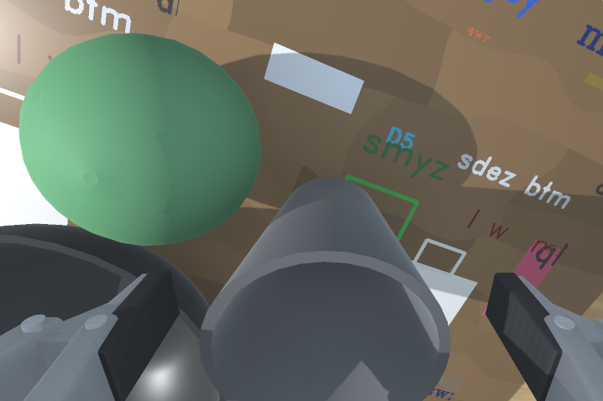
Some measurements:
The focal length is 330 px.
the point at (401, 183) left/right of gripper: right
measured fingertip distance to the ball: 2.8 in
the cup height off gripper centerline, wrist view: down by 1.0 in
